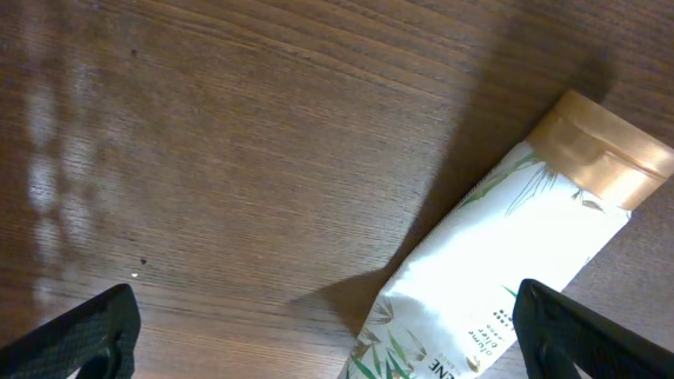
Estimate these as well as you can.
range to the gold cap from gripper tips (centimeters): 12
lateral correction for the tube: right
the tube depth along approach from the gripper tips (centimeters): 6
